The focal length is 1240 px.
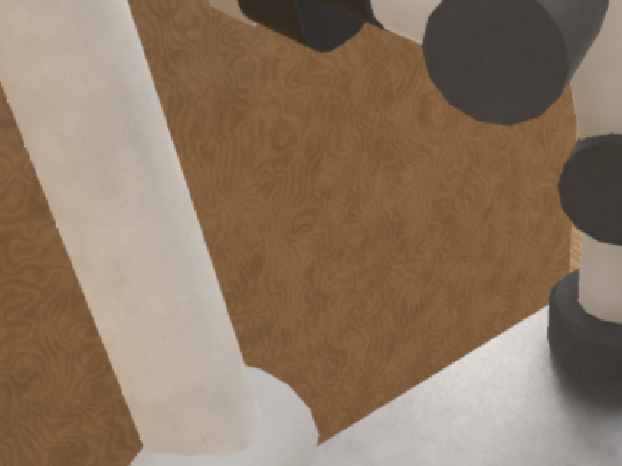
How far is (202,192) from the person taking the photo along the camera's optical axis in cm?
98.7

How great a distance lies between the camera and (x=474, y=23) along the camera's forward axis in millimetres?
520

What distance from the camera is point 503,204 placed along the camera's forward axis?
48.87 inches

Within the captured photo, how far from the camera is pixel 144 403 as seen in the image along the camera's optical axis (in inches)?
15.59

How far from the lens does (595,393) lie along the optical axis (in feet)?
2.389

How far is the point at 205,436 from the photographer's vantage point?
0.401m

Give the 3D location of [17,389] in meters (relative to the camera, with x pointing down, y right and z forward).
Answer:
(0.118, -0.220, 0.949)

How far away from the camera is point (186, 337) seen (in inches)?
15.14

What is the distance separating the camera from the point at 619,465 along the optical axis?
676 millimetres

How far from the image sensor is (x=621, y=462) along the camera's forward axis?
26.67 inches
